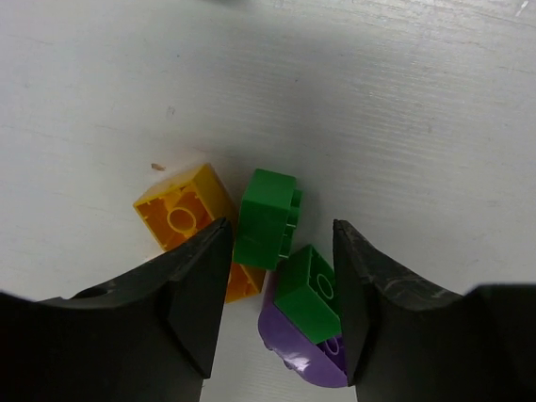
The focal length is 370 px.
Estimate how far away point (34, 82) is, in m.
0.164
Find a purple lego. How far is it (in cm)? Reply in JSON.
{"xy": [318, 363], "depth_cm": 17.8}
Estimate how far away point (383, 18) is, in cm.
14.1
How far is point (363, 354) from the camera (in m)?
0.081
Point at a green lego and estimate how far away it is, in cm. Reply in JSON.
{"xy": [268, 216], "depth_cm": 14.6}
